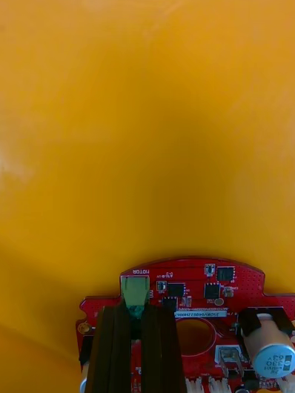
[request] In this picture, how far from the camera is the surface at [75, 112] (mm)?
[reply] 82 millimeters
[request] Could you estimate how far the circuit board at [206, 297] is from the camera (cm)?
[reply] 11.3 centimeters
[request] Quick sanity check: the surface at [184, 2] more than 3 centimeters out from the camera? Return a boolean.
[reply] True
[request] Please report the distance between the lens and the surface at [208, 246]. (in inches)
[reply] 4.2 inches
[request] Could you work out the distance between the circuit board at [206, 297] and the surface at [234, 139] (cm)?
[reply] 6.1 centimeters
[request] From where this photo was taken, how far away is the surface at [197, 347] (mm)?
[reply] 122 millimeters
